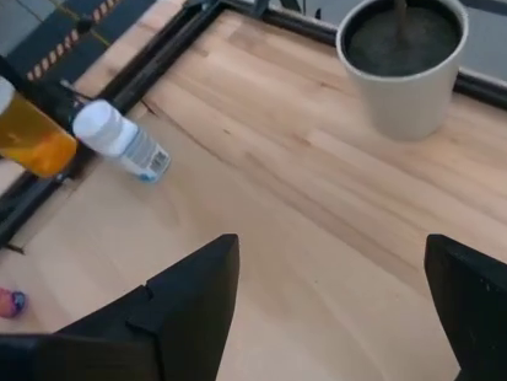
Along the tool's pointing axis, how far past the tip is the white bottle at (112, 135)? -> ~24.0 centimetres.
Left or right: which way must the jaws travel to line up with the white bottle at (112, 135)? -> Left.
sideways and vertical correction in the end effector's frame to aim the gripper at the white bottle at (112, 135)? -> 17.1 centimetres left; 2.9 centimetres down.
